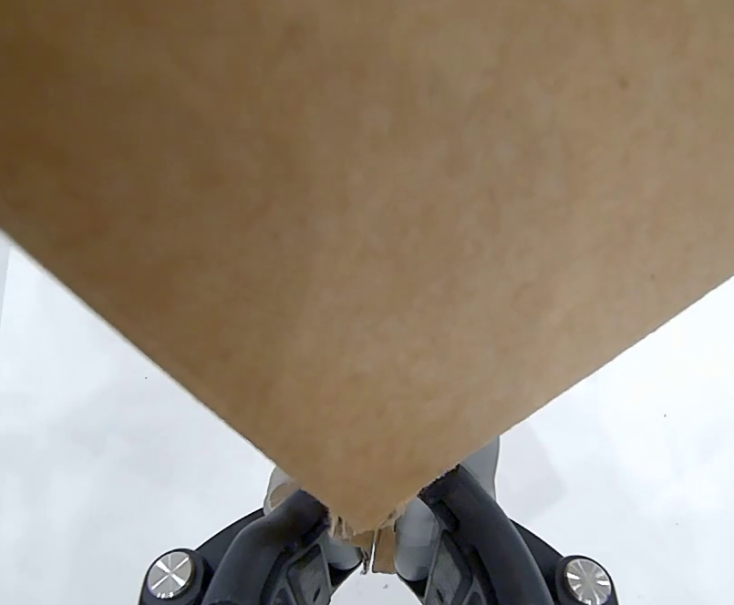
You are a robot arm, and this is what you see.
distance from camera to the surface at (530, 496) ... 0.190 m
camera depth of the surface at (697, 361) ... 0.212 m
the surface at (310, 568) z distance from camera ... 0.075 m
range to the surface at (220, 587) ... 0.064 m
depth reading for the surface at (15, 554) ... 0.198 m
